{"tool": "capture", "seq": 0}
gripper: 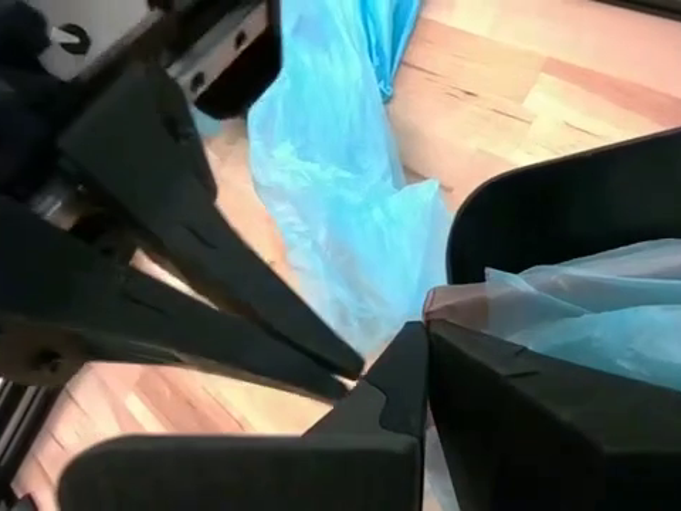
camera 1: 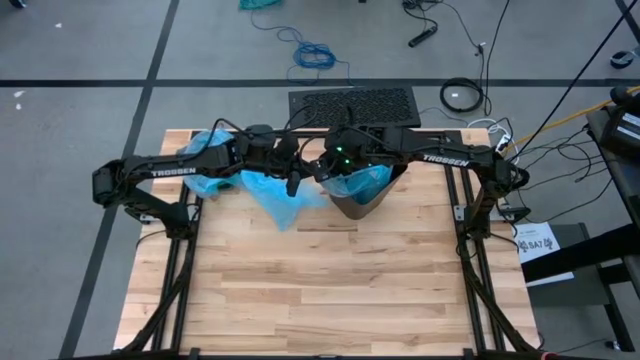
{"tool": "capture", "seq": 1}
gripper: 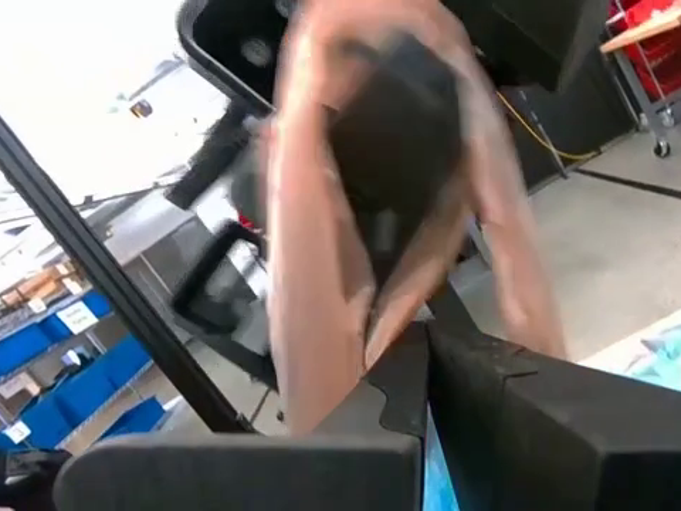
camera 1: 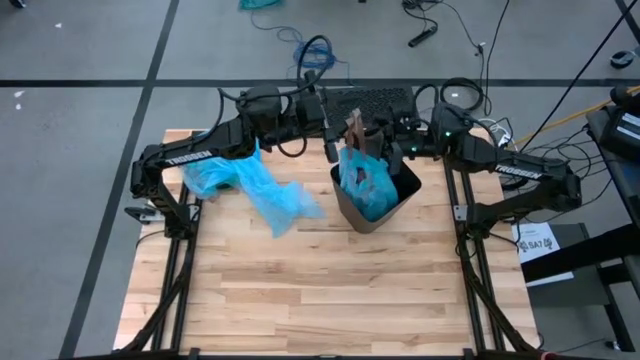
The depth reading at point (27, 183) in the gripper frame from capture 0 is 0.10 m.
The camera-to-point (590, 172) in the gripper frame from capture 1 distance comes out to 3.92 m.
